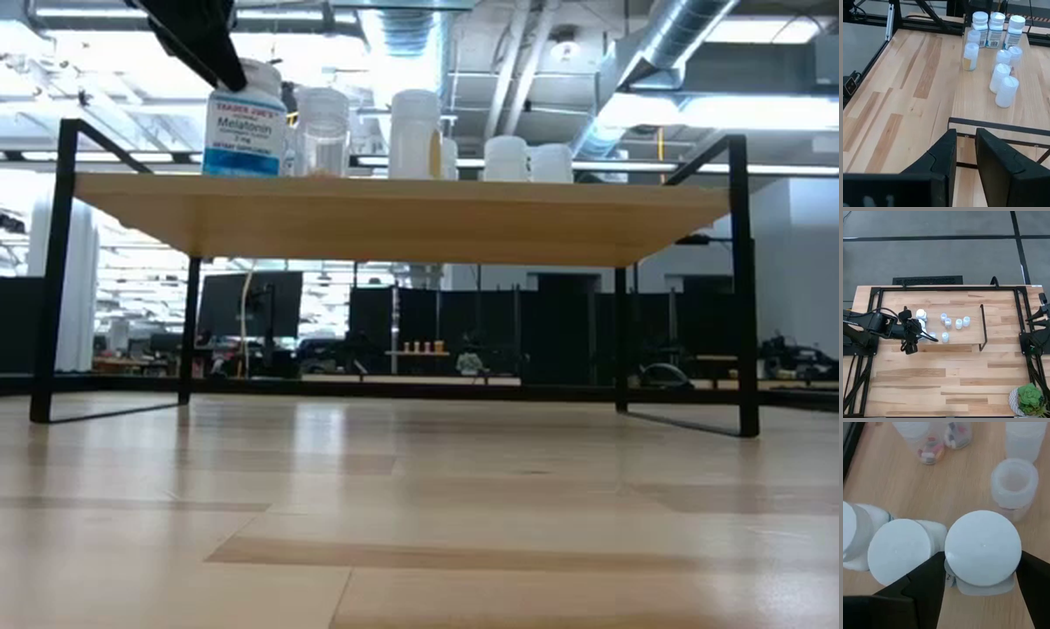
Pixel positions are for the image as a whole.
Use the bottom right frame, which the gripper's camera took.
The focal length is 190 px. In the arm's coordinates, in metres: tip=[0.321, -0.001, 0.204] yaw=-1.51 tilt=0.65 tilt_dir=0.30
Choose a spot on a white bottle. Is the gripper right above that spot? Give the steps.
White bottle: pixel (982, 549)
Spot straight below the gripper: (980, 560)
Error right in the image ≈ 0.002 m
Error up in the image ≈ 0.004 m
Image right, in the arm's axes = (cos(yaw), sin(yaw)) = (cos(-1.51), sin(-1.51)) = (0.061, -0.998)
Image up, in the arm's axes = (-sin(yaw), cos(yaw)) = (0.998, 0.061)
Move = error right × image right + error up × image up = 0.002 × (0.061, -0.998) + 0.004 × (0.998, 0.061) = (0.004, -0.002) m
New position = tip + move = (0.321, -0.001) + (0.004, -0.002) = (0.325, -0.003) m
Length of the move = √(0.004² + (-0.002)²) = 0.004 m
Lined up (within 0.02 m)? 0.004 < 0.02, so yes
